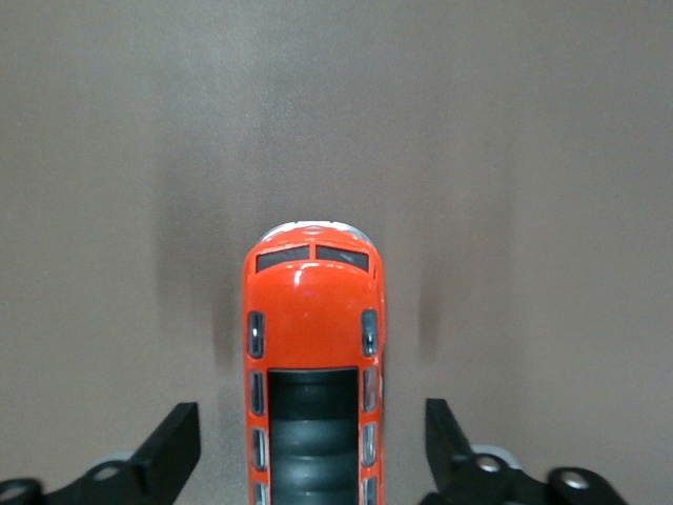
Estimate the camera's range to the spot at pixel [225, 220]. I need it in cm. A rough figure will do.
That's 17 cm.
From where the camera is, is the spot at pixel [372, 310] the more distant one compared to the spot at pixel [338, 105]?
no
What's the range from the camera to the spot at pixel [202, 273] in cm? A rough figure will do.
It's 17 cm away.
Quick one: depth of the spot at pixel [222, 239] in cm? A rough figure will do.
About 17 cm from the camera.
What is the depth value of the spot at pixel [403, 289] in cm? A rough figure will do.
Close to 17 cm.
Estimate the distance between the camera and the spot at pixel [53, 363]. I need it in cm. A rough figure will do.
Looks like 17 cm.
